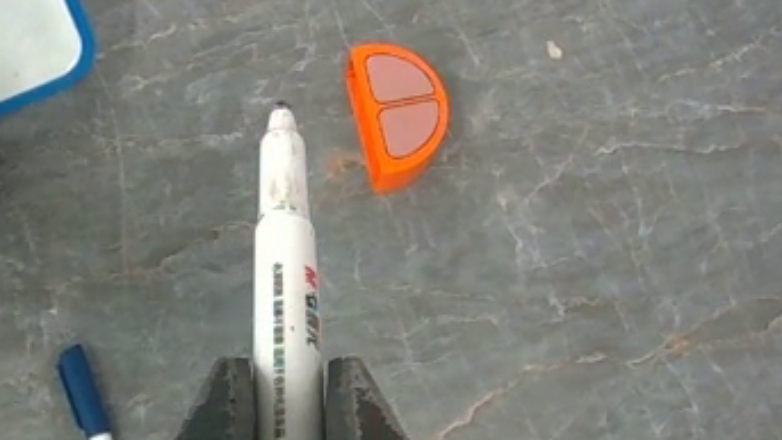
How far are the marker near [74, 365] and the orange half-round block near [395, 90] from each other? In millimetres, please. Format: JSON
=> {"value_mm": 192}
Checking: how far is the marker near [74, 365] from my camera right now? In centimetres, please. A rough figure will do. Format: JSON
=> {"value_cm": 44}
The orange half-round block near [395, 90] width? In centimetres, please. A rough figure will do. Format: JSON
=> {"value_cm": 4}
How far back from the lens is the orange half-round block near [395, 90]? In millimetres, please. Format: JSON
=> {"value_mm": 454}
